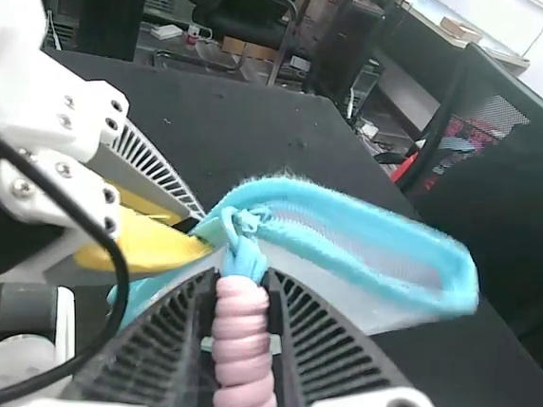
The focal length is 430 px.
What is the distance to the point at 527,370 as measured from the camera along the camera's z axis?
44.9 centimetres

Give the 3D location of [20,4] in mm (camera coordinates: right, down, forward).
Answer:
(-60, -47, 102)

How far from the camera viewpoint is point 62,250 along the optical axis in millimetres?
123

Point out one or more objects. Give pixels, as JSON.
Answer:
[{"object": "pouch", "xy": [348, 242]}]

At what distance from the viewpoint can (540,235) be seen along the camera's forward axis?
0.693 metres

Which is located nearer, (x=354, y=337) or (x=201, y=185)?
(x=354, y=337)

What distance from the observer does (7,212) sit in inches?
4.31

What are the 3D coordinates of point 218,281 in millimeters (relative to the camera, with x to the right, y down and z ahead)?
(-16, 23, 127)

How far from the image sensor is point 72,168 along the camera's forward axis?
0.125m

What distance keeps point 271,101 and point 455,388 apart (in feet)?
1.476

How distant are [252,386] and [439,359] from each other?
1.168 feet

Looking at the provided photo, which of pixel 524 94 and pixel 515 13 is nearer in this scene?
pixel 524 94

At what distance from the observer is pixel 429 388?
1.271 feet

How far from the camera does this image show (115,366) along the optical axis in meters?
0.086

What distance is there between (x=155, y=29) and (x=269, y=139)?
1.784 m

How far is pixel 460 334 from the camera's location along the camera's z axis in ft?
1.478

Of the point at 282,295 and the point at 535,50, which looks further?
the point at 535,50

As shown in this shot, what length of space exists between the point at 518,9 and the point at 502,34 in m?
0.128
